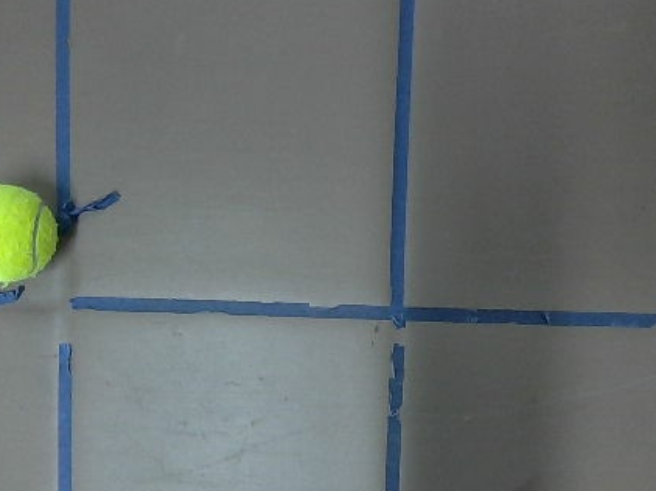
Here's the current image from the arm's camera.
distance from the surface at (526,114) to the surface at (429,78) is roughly 71 millimeters
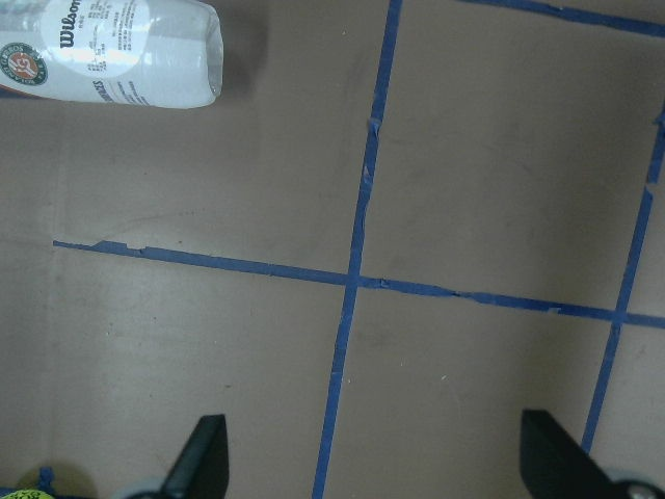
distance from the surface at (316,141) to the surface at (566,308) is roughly 260 millimeters
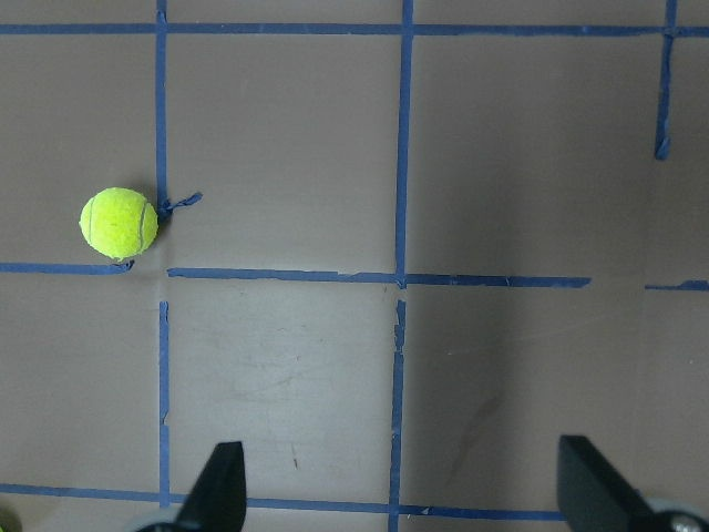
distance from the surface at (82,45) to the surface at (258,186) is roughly 222 millimeters
